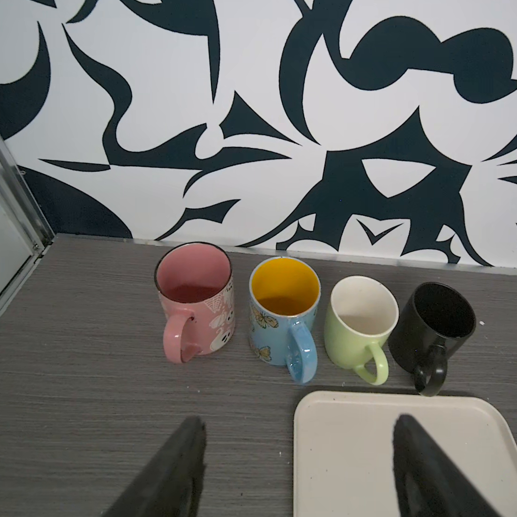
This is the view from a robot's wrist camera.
(1) If something struck the green mug at (364, 308) on its left as seen in the photo, would the green mug at (364, 308) move toward the edge or the middle of the frame? Answer in JSON.
Solution: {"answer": "the edge"}
(2) Suppose the arm on whichever side of the frame is closer handles the green mug at (364, 308). Is that the right-side arm? Answer in JSON.
Solution: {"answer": "yes"}
(3) Which way, right or left in the camera view, would the pink mug at (192, 275) need to slide to close the horizontal gap with the black mug at (444, 308)? Answer in JSON.
Solution: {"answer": "right"}
(4) Sweeping your eyes across the image from right to left, which do you reach first, the pink mug at (192, 275) or the black mug at (444, 308)? Answer in JSON.
Solution: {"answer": "the black mug"}
